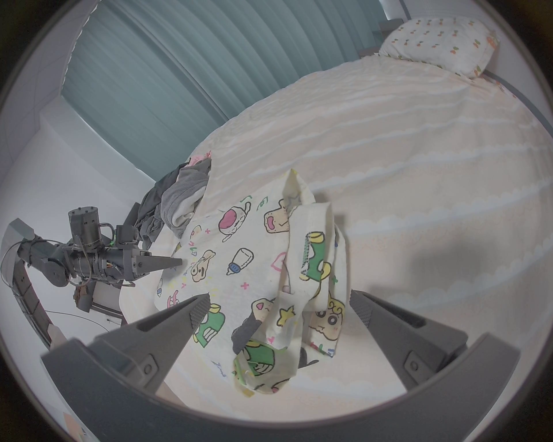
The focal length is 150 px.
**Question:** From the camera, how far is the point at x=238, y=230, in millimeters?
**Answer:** 182 mm

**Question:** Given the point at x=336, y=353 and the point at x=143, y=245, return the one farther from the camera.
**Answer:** the point at x=143, y=245

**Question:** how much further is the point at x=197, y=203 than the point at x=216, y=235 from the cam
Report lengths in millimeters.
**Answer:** 209 mm

